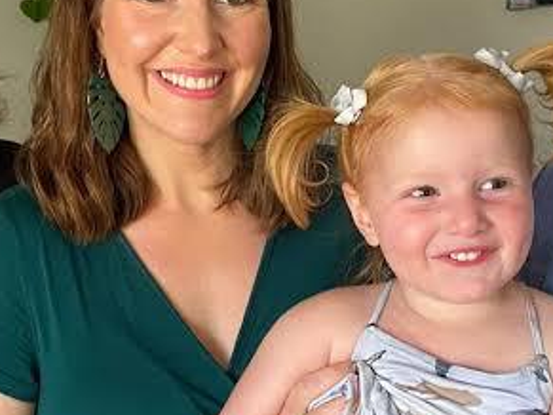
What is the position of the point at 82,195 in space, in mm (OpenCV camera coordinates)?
(-272, -18, 1586)

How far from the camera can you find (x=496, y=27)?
8.62 ft

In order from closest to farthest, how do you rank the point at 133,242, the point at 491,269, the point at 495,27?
the point at 491,269, the point at 133,242, the point at 495,27

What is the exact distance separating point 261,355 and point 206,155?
366 mm

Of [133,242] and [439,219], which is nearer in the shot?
[439,219]

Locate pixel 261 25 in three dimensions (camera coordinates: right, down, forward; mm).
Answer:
(-21, -255, 1563)

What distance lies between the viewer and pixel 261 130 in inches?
66.7

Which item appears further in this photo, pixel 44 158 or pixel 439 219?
pixel 44 158

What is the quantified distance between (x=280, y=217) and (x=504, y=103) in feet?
1.41

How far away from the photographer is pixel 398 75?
55.5 inches

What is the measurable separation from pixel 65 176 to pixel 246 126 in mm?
288

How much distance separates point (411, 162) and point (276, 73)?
16.5 inches

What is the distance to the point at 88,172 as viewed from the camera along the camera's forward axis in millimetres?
1606

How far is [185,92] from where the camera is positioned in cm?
152

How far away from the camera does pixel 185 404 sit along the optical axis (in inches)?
58.5

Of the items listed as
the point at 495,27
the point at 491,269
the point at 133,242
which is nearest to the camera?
the point at 491,269

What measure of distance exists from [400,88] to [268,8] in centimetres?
33

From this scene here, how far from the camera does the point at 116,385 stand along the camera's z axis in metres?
1.49

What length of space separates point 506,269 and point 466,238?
2.5 inches

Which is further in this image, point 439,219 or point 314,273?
point 314,273

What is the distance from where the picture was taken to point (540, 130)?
2.52m

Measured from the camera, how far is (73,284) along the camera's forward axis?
153 centimetres

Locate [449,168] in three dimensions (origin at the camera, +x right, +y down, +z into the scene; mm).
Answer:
(205, -46, 1322)
